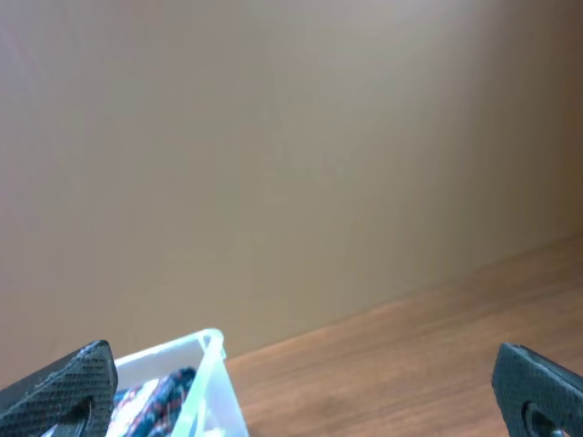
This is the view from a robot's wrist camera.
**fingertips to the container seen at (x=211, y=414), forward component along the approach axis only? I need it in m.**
0.188

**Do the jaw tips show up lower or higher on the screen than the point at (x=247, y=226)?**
Lower

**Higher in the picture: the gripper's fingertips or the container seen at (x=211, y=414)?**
The gripper's fingertips

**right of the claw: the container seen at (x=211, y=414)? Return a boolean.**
False

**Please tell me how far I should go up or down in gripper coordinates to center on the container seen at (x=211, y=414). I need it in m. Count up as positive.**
-0.254

